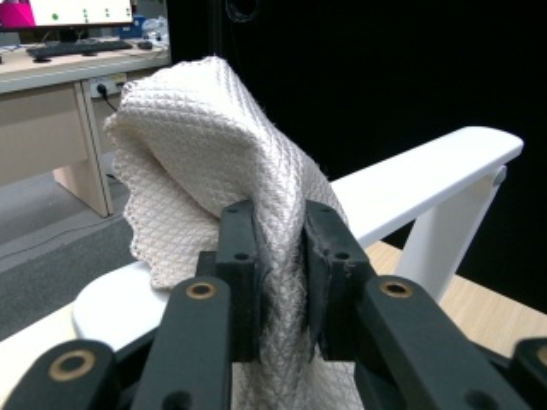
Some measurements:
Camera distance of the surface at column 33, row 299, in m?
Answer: The surface at column 33, row 299 lies at roughly 1.298 m from the camera.
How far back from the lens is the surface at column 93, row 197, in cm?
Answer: Seen from the camera, the surface at column 93, row 197 lies at a depth of 176.2 cm.
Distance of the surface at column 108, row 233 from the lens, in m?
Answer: Seen from the camera, the surface at column 108, row 233 lies at a depth of 1.668 m.
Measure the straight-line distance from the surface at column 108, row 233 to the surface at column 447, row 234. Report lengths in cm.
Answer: The direct distance between the surface at column 108, row 233 and the surface at column 447, row 234 works out to 165.5 cm.
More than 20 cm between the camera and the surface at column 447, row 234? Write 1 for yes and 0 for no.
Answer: 1
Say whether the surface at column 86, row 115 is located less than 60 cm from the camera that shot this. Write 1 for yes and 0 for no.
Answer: 0
